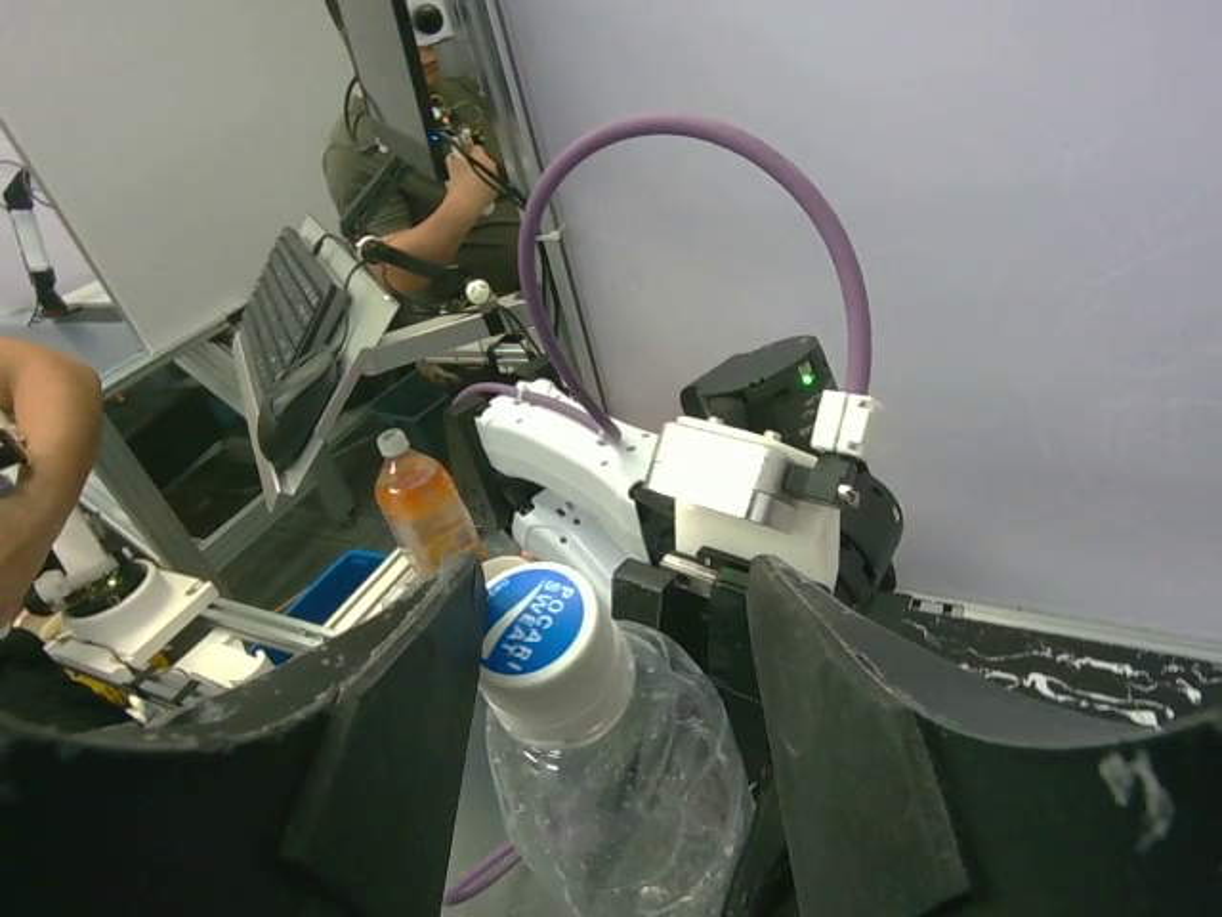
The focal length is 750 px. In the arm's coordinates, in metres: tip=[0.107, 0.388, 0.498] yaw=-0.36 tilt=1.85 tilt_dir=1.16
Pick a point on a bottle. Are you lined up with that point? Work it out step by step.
Bottle: pixel (613, 753)
Going straight down, the gripper lands at: (638, 677)
Offset right in the image: about -0.008 m
Offset up in the image: about -0.009 m
Image right, in the arm's axes = (cos(yaw), sin(yaw)) = (cos(-0.36), sin(-0.36)) = (0.936, -0.352)
Image up, in the arm's axes = (-sin(yaw), cos(yaw)) = (0.352, 0.936)
Move = offset right * image right + offset up * image up = -0.008 * (0.936, -0.352) + (-0.009) * (0.352, 0.936) = (-0.011, -0.006) m
Target = tip + move = (0.107, 0.388) + (-0.011, -0.006) = (0.096, 0.382) m
Length of the move = sqrt((-0.011)^2 + (-0.006)^2) = 0.013 m
Lined up (within 0.02 m)? 0.013 < 0.02, so yes
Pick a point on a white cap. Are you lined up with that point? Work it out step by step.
White cap: pixel (558, 669)
Going straight down, the gripper lands at: (638, 677)
Offset right in the image: about -0.012 m
Offset up in the image: about -0.017 m
Image right, in the arm's axes = (cos(yaw), sin(yaw)) = (cos(-0.36), sin(-0.36)) = (0.936, -0.352)
Image up, in the arm's axes = (-sin(yaw), cos(yaw)) = (0.352, 0.936)
Move = offset right * image right + offset up * image up = -0.012 * (0.936, -0.352) + (-0.017) * (0.352, 0.936) = (-0.017, -0.012) m
Target = tip + move = (0.107, 0.388) + (-0.017, -0.012) = (0.090, 0.376) m
Length of the move = sqrt((-0.017)^2 + (-0.012)^2) = 0.021 m
Lined up (within 0.02 m)? 0.021 >= 0.02, so no
